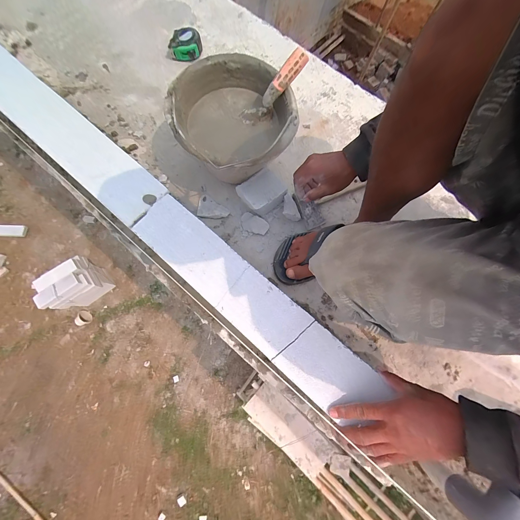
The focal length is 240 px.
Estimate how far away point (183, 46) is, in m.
0.639
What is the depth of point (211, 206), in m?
0.567
